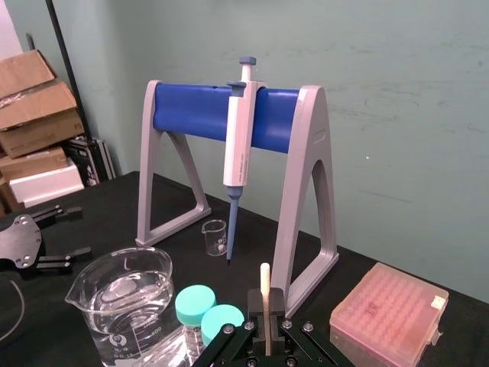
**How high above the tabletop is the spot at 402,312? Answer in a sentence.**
Its height is 2.0 inches.

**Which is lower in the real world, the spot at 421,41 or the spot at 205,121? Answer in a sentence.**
It's the spot at 205,121.

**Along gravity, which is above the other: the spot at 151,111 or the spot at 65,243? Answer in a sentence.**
It's the spot at 151,111.

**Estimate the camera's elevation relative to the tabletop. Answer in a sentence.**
The camera is at 12.1 inches.

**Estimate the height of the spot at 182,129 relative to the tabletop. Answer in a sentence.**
Its height is 8.3 inches.

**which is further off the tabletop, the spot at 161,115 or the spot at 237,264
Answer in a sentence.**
It's the spot at 161,115.

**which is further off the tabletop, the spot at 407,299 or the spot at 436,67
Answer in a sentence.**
It's the spot at 436,67.

